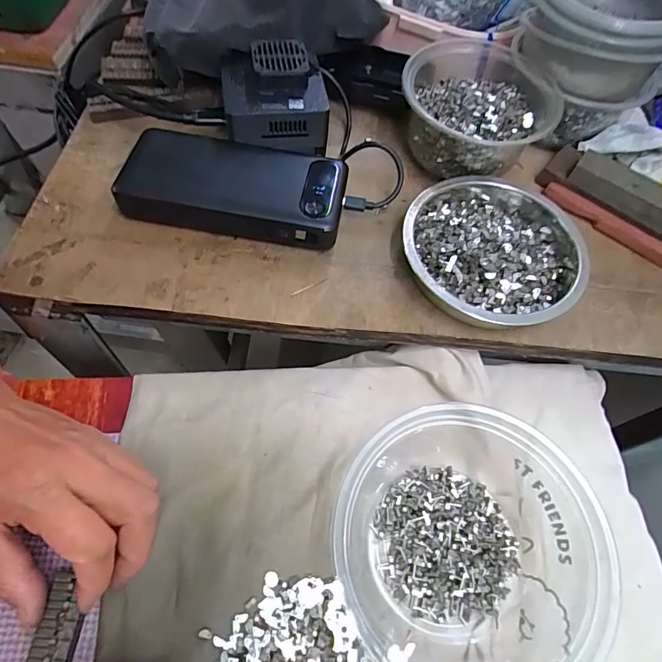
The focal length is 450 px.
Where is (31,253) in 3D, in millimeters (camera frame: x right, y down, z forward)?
(-203, -53, 306)

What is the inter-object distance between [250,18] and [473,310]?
286mm

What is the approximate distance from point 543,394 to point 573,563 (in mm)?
107

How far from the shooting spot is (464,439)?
0.295m

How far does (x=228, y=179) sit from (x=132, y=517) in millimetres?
226

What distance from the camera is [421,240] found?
30.8 cm

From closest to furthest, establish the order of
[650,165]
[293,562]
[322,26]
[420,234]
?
[293,562], [420,234], [650,165], [322,26]

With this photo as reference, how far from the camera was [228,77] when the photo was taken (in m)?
0.340

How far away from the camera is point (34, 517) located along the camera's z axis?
19.5cm

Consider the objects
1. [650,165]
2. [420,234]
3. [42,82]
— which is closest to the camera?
[420,234]

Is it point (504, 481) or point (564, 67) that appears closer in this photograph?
point (504, 481)

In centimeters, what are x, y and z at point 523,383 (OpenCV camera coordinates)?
(13.8, 3.8, 32.4)

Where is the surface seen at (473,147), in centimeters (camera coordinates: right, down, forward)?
(10.0, -12.9, 31.7)

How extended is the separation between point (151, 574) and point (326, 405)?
13.6 cm

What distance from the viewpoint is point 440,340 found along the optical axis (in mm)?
305

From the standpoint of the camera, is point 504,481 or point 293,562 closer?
point 293,562

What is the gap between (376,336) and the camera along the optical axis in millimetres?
303

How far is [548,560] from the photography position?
27.3 cm

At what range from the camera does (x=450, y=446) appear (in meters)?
0.292

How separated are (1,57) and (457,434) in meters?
0.571

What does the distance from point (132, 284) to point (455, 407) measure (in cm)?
21.9

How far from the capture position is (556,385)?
32.7cm
